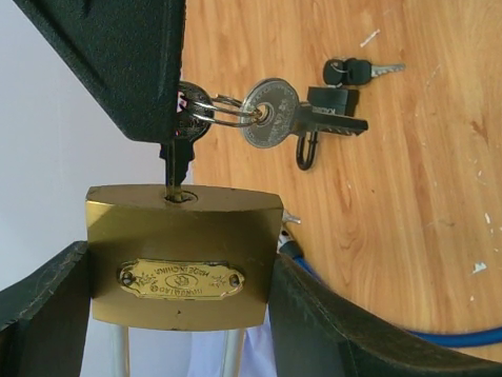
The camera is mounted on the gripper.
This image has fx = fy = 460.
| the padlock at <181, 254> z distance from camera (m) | 0.131 |
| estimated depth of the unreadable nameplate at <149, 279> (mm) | 134 |
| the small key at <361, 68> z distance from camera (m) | 0.478 |
